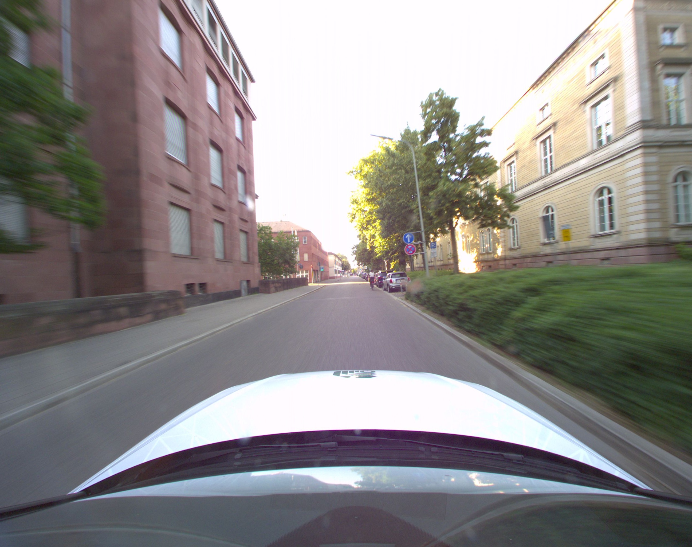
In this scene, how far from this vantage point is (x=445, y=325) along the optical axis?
6.83 m

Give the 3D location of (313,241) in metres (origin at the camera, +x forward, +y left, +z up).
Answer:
(49.97, 7.12, 5.84)

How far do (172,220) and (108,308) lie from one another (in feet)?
19.3

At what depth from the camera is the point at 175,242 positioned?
39.1ft

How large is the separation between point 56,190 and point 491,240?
39131 mm

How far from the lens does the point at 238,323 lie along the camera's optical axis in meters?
9.01

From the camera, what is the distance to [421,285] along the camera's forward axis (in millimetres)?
11269

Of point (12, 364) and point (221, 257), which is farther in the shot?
point (221, 257)

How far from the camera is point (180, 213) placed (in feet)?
40.8

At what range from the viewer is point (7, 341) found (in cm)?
505

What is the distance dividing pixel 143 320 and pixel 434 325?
9.09 m

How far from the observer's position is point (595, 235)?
1938 centimetres

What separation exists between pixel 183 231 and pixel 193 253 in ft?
3.61

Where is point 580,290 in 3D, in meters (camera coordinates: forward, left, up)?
(4.21, -3.74, -0.29)

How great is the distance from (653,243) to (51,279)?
95.9 feet

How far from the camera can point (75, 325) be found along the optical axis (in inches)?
248

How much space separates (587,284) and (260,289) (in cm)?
1985

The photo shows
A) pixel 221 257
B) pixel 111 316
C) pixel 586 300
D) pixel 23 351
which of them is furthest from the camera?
pixel 221 257

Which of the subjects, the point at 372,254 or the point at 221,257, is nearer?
the point at 221,257

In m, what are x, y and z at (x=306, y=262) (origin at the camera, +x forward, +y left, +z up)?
(46.53, 8.01, 1.59)

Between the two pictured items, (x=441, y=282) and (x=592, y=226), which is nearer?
(x=441, y=282)

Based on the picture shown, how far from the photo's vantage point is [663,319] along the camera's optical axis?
259 cm

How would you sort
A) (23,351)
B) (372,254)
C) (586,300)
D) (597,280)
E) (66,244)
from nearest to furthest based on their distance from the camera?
(586,300) < (597,280) < (23,351) < (66,244) < (372,254)
